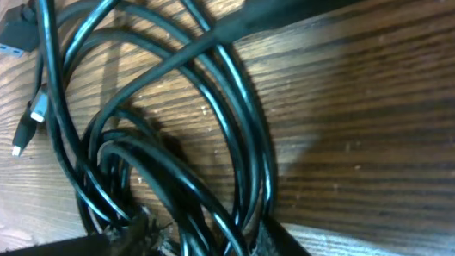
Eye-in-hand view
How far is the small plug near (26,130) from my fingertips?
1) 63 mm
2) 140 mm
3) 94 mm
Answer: 2
